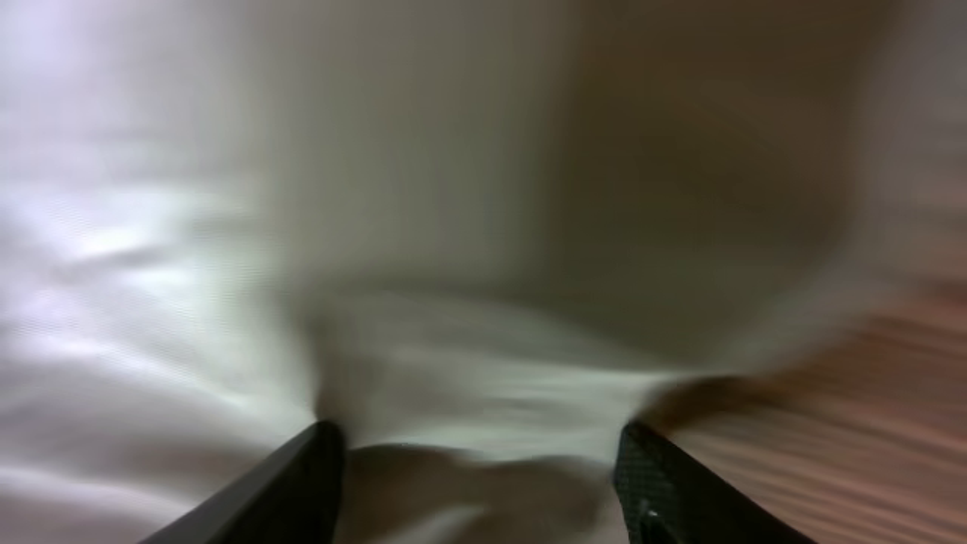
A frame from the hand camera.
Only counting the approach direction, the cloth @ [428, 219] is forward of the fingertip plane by 10 mm.
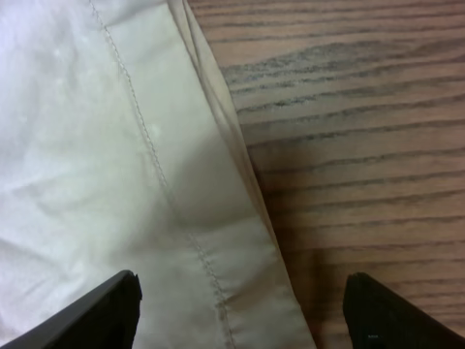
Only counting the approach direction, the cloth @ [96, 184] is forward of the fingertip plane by 53 mm.
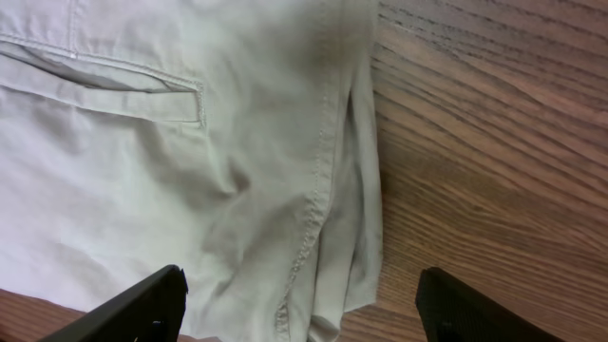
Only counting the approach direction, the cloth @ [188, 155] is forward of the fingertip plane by 106 mm.
